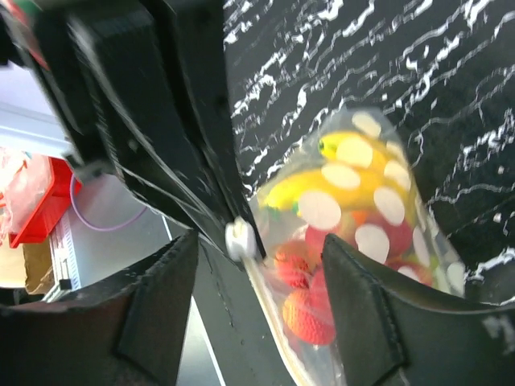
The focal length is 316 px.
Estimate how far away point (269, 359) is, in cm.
43.2
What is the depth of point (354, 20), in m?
0.441
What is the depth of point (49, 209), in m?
0.831
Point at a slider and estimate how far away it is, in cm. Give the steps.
Position in the image: (240, 238)
Endpoints: (236, 217), (243, 258)
Size in pixels = √((243 - 236)² + (258 - 217)²) = 42 px
Real size ≈ 2.0 cm
Distance = focal length × real size / size in pixels = 316 × 2.0 / 42 = 15.0 cm
